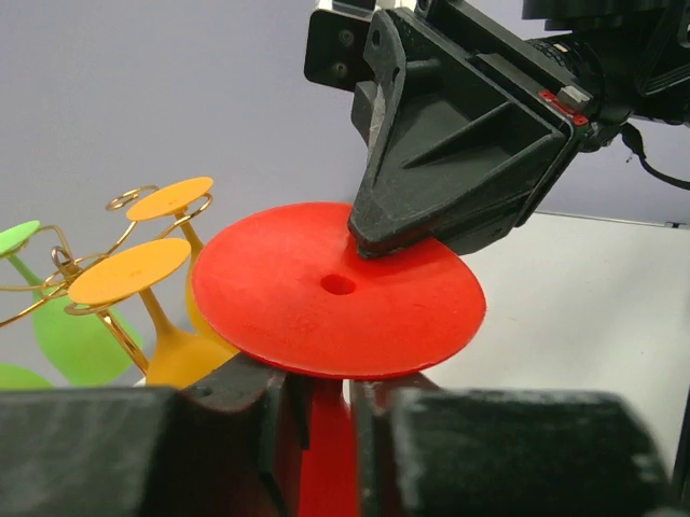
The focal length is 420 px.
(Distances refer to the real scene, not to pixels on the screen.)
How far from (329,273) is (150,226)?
684 mm

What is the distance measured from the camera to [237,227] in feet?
0.390

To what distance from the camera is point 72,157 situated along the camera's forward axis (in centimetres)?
60.3

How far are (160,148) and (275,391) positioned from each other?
0.722 m

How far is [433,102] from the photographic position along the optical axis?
165 millimetres

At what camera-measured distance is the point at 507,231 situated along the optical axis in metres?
0.174

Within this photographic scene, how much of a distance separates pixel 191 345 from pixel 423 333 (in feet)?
0.775

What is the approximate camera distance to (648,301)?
583 millimetres

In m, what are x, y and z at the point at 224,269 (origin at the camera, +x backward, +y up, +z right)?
(-0.105, -0.002, -0.031)

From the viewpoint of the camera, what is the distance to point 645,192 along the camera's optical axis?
74.3 centimetres

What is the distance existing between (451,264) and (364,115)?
0.108m

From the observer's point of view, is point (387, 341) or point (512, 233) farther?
point (512, 233)

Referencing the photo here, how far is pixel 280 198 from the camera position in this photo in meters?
0.912

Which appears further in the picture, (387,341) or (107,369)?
(107,369)

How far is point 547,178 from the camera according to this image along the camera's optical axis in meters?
0.154

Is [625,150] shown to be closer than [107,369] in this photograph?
No

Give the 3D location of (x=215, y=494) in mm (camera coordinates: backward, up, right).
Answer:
(-49, -27, -16)
